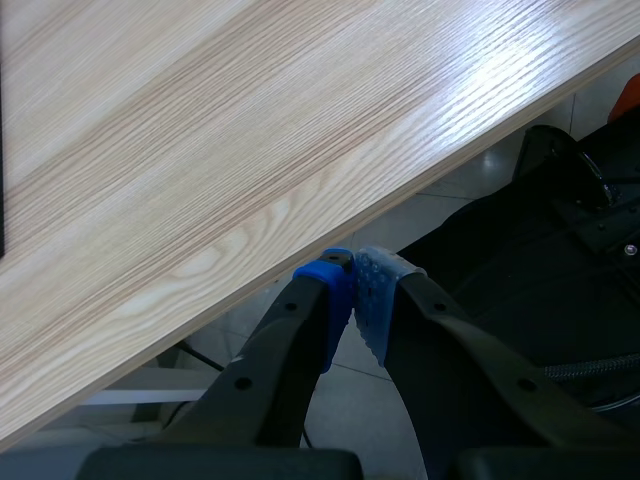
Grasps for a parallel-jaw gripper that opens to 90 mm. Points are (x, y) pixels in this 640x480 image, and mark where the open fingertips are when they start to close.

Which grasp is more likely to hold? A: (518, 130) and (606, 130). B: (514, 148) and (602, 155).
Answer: B

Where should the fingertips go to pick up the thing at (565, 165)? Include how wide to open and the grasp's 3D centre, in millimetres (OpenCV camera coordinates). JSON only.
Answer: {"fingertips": [[549, 177], [587, 145]], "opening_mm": 47, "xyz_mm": [243, -85, 386]}

